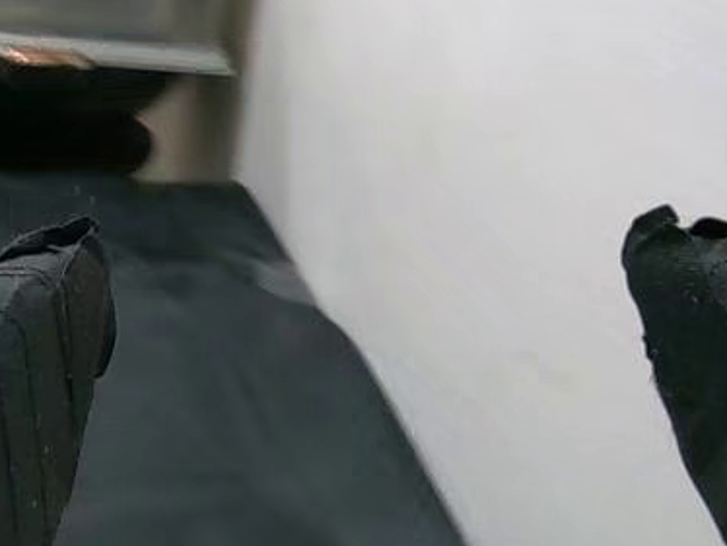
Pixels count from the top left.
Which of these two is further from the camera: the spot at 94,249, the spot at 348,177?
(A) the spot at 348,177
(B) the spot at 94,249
A
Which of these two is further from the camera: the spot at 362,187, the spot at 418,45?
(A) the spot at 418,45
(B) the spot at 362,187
B
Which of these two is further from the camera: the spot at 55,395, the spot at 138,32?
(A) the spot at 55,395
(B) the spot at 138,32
B
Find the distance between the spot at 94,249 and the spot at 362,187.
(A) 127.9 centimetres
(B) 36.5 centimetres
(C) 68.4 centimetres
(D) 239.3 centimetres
B
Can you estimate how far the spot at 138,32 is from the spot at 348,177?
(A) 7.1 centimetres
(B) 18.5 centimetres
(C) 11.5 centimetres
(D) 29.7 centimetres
D
